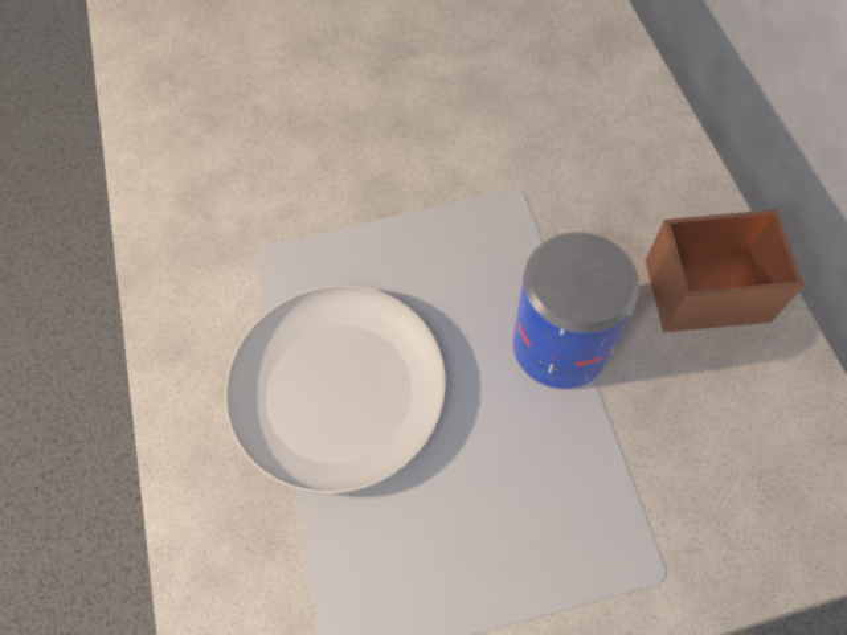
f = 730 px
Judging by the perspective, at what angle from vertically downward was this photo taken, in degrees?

26

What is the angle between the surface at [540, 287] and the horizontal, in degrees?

1

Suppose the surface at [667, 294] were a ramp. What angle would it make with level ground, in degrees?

90

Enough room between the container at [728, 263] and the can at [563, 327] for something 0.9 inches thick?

yep

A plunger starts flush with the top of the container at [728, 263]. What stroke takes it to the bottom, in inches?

2.2

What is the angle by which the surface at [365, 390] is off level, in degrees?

0

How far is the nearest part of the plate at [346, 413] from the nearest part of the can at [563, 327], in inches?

2.2

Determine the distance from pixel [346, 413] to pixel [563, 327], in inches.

7.2

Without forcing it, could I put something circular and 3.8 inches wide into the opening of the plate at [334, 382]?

yep

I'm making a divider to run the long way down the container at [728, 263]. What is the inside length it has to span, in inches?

3.0

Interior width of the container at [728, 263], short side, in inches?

2.3

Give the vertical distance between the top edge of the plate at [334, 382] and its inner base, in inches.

0.8

